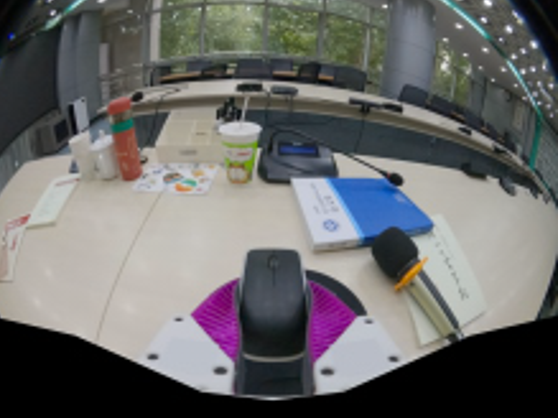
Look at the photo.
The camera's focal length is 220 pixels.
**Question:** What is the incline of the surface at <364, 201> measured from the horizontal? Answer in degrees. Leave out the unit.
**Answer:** 2

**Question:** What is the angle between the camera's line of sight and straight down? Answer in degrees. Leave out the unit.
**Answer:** 51

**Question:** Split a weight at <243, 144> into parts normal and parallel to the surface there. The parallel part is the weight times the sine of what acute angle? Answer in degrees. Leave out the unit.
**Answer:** 87

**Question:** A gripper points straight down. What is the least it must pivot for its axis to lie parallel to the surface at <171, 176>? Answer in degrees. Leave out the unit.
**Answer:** 88

